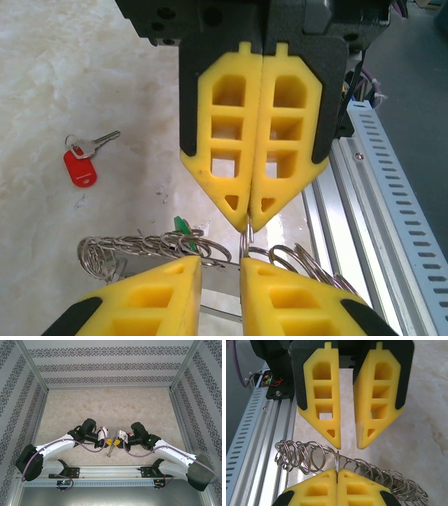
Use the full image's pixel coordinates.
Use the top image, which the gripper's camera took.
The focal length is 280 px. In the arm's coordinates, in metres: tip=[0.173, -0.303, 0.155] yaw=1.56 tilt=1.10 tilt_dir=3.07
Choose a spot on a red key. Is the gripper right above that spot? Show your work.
Red key: pixel (80, 164)
Spot straight below the gripper: (198, 326)
Error right in the image ≈ -0.123 m
Error up in the image ≈ 0.136 m
Image right, in the arm's axes = (cos(yaw), sin(yaw)) = (cos(1.56), sin(1.56)) = (0.011, 1.000)
Image up, in the arm's axes = (-sin(yaw), cos(yaw)) = (-1.000, 0.011)
Move = error right × image right + error up × image up = -0.123 × (0.011, 1.000) + 0.136 × (-1.000, 0.011) = (-0.137, -0.122) m
Target = tip + move = (0.173, -0.303) + (-0.137, -0.122) = (0.036, -0.425) m
Distance to move = √((-0.137)² + (-0.122)²) = 0.183 m
Lined up (within 0.02 m)? 0.183 ≥ 0.02, so no
